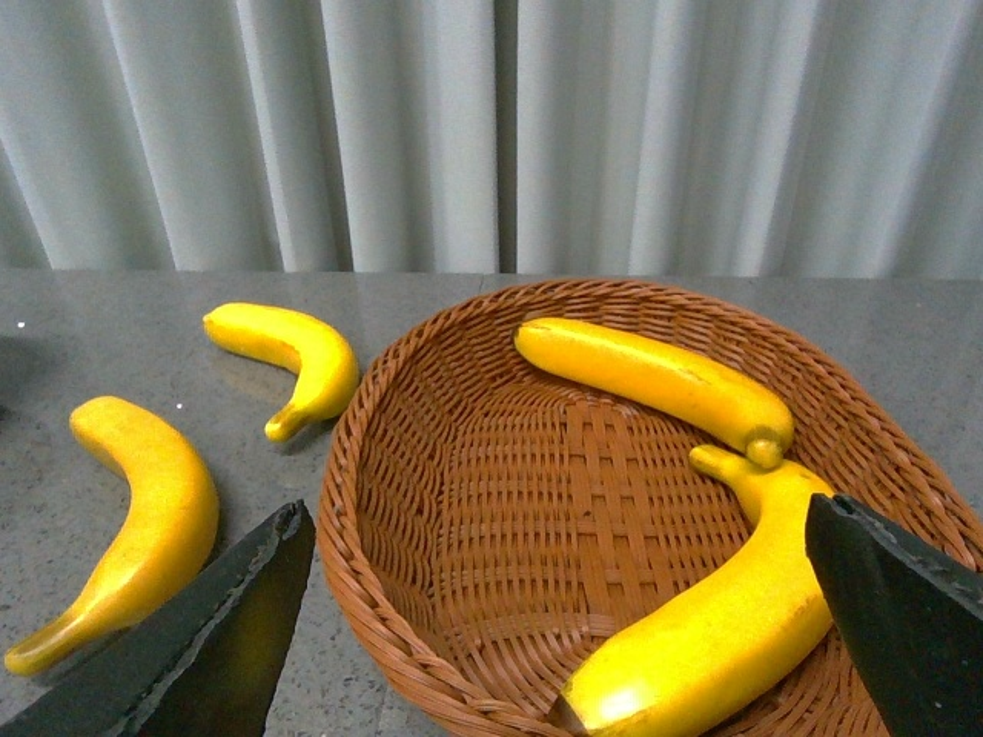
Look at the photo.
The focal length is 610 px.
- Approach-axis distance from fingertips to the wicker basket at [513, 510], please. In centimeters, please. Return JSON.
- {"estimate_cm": 15.9}
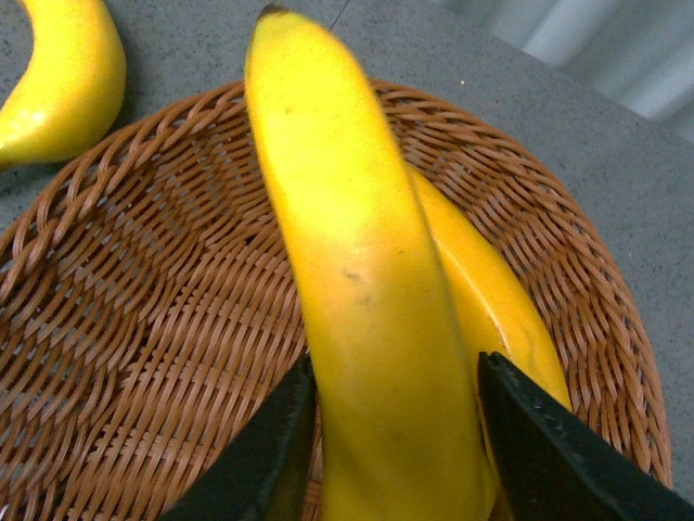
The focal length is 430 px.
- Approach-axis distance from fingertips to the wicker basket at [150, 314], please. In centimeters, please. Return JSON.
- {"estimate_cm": 8.1}
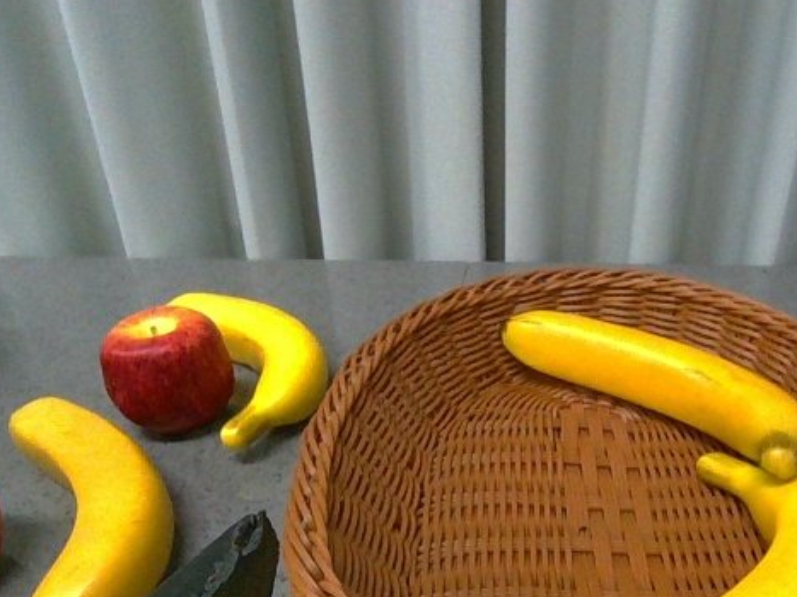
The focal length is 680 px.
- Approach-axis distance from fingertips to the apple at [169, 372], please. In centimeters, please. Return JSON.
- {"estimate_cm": 23.8}
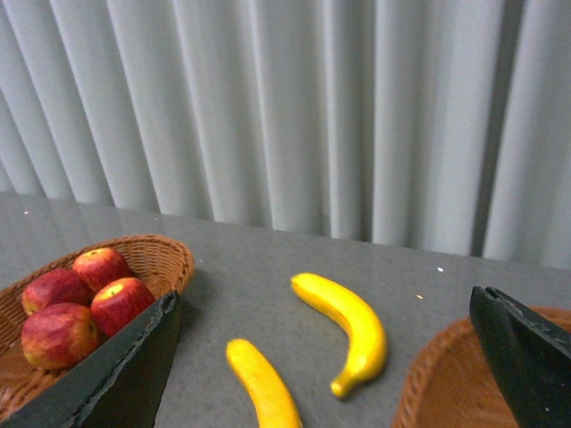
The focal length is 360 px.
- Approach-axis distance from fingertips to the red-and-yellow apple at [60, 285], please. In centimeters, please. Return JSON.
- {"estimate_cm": 25.5}
